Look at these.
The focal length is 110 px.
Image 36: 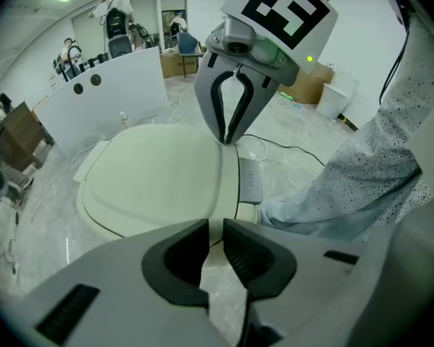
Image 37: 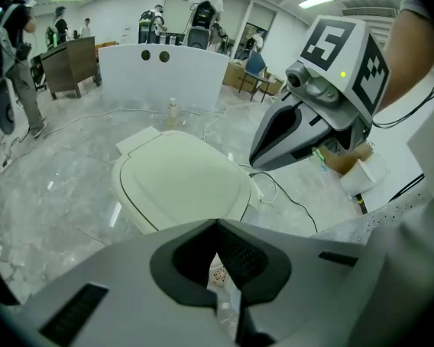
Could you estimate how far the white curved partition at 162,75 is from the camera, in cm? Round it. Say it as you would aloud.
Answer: eighty-six centimetres
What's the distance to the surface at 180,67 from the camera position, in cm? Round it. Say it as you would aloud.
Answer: eighty-one centimetres
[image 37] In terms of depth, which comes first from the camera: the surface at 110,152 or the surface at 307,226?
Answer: the surface at 110,152
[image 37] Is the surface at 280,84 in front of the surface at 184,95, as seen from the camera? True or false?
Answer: false
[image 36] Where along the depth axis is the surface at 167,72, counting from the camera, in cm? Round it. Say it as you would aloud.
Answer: one hundred seventy-two centimetres
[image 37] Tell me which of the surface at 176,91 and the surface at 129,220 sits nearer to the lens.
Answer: the surface at 129,220
